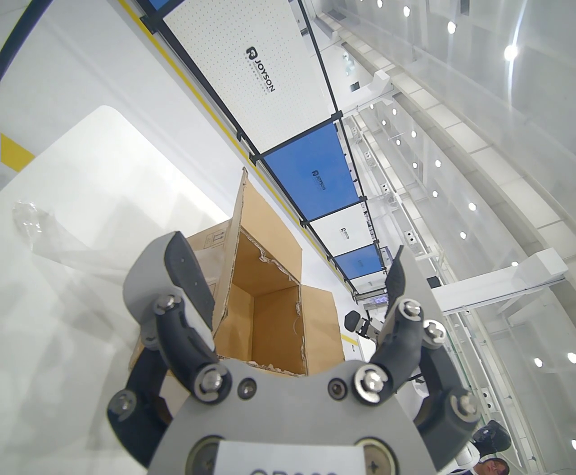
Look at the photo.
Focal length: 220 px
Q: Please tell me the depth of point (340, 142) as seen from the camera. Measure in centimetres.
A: The camera is 263.0 centimetres from point (340, 142).
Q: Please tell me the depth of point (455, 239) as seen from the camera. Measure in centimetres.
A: The camera is 625.7 centimetres from point (455, 239).
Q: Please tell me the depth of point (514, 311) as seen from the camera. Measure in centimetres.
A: The camera is 534.8 centimetres from point (514, 311).
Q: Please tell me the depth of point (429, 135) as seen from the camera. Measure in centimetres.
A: The camera is 595.7 centimetres from point (429, 135).
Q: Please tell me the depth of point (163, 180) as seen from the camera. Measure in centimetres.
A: The camera is 49.5 centimetres from point (163, 180).
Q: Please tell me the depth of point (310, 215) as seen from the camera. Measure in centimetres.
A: The camera is 363.0 centimetres from point (310, 215).
